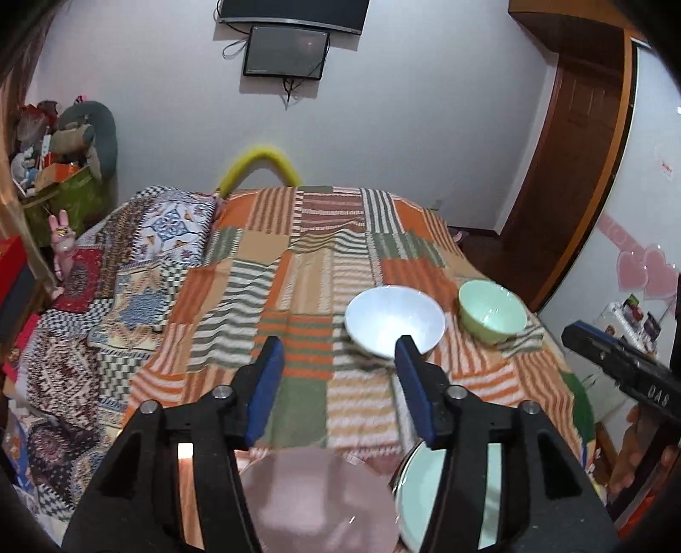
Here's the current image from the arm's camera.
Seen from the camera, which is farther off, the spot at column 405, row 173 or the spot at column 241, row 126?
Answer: Of the two, the spot at column 405, row 173 and the spot at column 241, row 126, the farther is the spot at column 405, row 173.
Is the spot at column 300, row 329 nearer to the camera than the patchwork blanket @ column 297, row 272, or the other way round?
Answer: In the depth comparison of the patchwork blanket @ column 297, row 272 and the spot at column 300, row 329, the closer one is the spot at column 300, row 329.
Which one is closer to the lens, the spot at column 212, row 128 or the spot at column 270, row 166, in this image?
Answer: Checking the spot at column 212, row 128 against the spot at column 270, row 166, the one with less depth is the spot at column 212, row 128.
